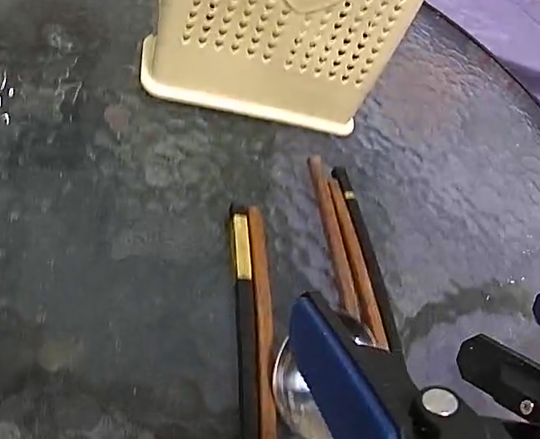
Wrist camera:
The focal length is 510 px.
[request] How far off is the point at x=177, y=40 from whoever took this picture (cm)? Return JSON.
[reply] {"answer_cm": 24.8}
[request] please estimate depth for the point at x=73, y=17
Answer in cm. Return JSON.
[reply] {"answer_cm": 29.7}
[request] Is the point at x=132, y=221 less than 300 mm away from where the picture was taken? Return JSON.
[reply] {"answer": true}
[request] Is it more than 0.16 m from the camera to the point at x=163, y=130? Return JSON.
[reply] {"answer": true}
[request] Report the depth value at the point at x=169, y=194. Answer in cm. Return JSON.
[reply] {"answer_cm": 23.2}
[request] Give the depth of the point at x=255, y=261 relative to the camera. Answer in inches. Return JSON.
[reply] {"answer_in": 8.6}
